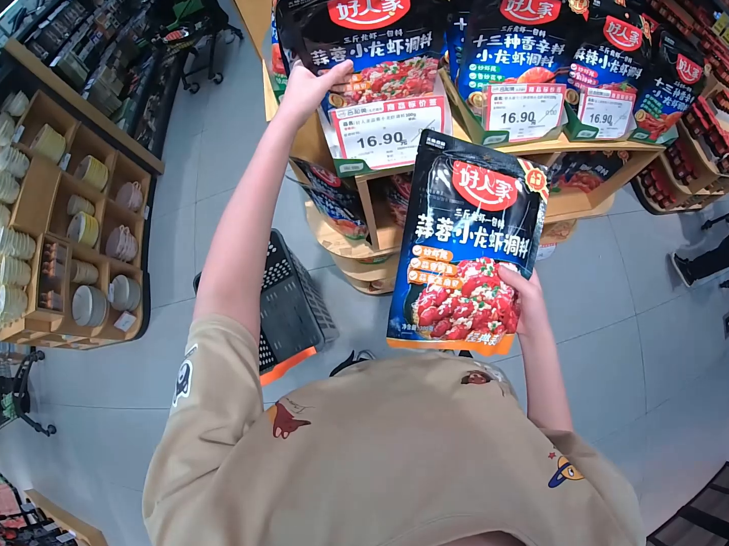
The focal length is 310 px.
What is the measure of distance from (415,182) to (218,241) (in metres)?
0.226

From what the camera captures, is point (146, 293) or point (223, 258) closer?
point (223, 258)

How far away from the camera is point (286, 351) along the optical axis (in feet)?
4.742

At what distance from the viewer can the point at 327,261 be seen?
1626 millimetres

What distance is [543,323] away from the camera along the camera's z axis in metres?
0.342

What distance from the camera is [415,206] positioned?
34.7cm

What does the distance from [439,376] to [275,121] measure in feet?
1.270

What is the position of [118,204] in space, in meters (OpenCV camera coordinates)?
(-1.694, -0.502, 1.615)

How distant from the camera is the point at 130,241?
5.221 ft

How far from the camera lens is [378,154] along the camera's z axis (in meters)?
0.412

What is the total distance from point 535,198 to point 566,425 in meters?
0.315

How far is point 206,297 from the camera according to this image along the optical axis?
0.927 feet

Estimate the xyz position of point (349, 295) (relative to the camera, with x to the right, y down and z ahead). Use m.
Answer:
(-0.072, 0.107, 1.517)

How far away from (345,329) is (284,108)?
1237 mm

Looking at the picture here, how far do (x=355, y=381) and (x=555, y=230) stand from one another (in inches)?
40.36

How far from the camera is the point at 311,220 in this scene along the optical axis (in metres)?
0.869

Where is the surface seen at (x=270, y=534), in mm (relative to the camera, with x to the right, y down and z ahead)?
(-59, 160, 134)

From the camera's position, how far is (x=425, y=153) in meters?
0.335

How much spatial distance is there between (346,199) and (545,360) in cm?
52.0
